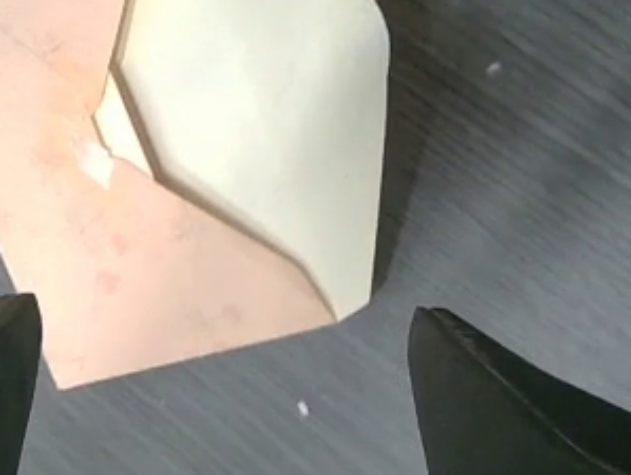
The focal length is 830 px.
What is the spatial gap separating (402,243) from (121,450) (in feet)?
0.438

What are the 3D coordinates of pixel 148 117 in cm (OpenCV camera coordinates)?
(-5.2, -3.8, 25.5)

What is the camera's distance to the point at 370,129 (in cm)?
23.7

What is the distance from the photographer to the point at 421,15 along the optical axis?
0.224 meters

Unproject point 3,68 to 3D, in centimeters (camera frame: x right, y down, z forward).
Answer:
(-10.4, -5.6, 26.6)

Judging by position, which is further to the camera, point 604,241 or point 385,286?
point 385,286

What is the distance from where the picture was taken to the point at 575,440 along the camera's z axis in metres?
0.089

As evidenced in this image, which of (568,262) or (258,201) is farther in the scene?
(258,201)

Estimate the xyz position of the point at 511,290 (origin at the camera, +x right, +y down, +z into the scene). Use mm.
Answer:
(54, 15, 238)

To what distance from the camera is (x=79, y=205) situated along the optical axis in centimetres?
27.1

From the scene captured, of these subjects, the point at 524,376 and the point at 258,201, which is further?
the point at 258,201

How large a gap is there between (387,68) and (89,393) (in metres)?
0.159

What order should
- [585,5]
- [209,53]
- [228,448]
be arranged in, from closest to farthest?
1. [585,5]
2. [209,53]
3. [228,448]

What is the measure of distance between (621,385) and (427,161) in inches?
3.21

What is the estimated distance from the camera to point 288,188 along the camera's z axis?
24.8 centimetres

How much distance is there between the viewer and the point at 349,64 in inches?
9.17

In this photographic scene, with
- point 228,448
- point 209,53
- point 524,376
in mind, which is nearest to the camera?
point 524,376

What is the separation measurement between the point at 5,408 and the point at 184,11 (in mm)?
148

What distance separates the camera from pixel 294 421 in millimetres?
271

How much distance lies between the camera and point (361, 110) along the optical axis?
0.774 feet

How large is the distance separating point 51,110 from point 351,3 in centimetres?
10.6

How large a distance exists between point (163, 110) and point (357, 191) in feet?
0.214

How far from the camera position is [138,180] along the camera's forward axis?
26.2 centimetres
